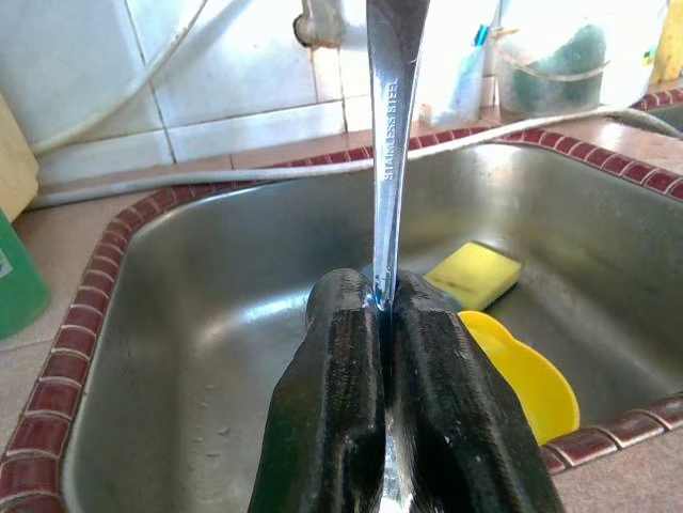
If you measured from the camera, how much farther would the spot at column 307, row 84 be than the spot at column 380, row 230?
A. 14.2 in
B. 7.4 in
C. 3.8 in
A

Estimate the camera's range to the spot at column 507, row 327.
A. 16.6 in
B. 32.8 in
A

Which is farther from the spot the photo was taken from, the spot at column 164, row 483 or the spot at column 398, row 143?
A. the spot at column 398, row 143
B. the spot at column 164, row 483
B

Camera-wise, the spot at column 154, row 298 or the spot at column 202, row 241, which is closer?
A. the spot at column 202, row 241
B. the spot at column 154, row 298
B

need distance the spot at column 507, row 327 to the spot at column 202, row 241
A. 44.9 in
B. 11.9 in
C. 23.1 in
B

Tell me the distance between the spot at column 154, row 298 and the spot at column 380, row 230.
A. 2.7 in
B. 11.6 in
C. 5.6 in
B

